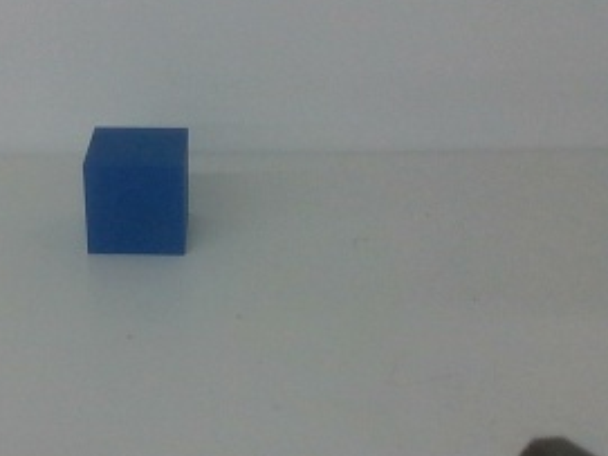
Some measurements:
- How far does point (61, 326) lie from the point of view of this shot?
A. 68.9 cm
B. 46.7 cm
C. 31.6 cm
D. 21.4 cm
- B. 46.7 cm
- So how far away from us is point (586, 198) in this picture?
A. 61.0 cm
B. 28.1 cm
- A. 61.0 cm
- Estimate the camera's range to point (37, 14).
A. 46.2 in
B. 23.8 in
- B. 23.8 in
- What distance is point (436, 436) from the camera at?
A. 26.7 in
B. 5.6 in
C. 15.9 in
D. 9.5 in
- C. 15.9 in
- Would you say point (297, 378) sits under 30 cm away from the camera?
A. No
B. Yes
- A. No
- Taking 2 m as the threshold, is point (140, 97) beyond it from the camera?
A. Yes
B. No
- B. No
